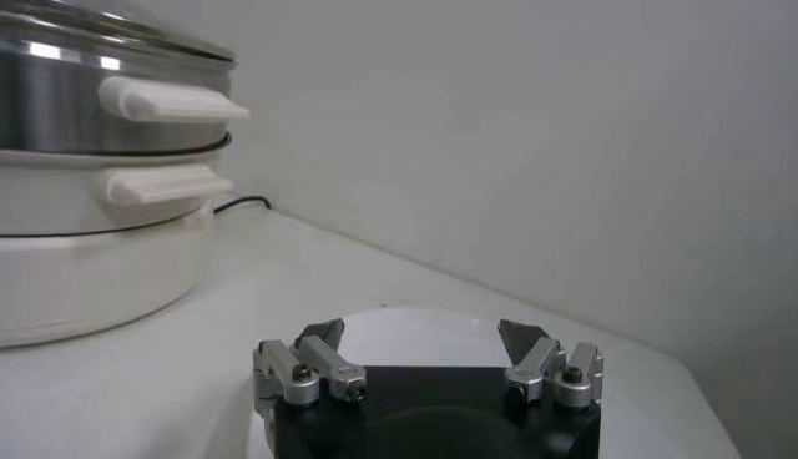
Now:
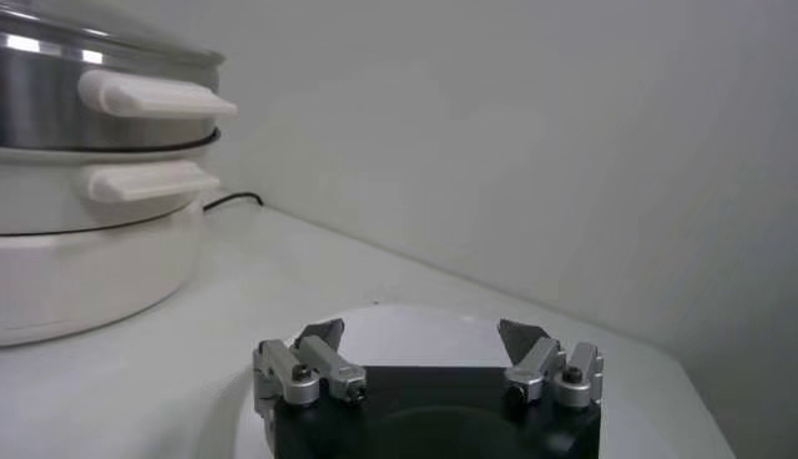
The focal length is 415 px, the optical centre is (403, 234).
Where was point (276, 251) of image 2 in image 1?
[283, 253]
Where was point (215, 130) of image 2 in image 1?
[227, 134]
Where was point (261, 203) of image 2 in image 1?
[269, 207]
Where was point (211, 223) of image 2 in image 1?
[221, 226]
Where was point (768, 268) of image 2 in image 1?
[773, 272]
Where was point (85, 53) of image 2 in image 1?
[103, 59]
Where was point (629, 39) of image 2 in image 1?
[634, 45]
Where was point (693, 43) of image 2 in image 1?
[698, 49]
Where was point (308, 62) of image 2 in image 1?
[316, 67]
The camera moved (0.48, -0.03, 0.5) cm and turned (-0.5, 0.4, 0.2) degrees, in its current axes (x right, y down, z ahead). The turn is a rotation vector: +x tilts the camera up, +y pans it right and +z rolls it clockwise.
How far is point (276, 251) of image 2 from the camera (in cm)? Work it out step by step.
In image 1: (283, 253)
Lens distortion: small
Without the rotation = (283, 253) rotated by (0.5, -0.4, -0.2) degrees = (280, 250)
Disparity in x = 280 - 276 = 4 px, too small to triangulate
Estimated depth ~ 52.9 cm
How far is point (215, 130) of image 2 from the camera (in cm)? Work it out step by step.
In image 1: (227, 134)
Lens distortion: small
Without the rotation = (227, 134) rotated by (0.5, -0.4, -0.2) degrees = (223, 130)
Disparity in x = 223 - 215 = 8 px, too small to triangulate
Estimated depth ~ 39.5 cm
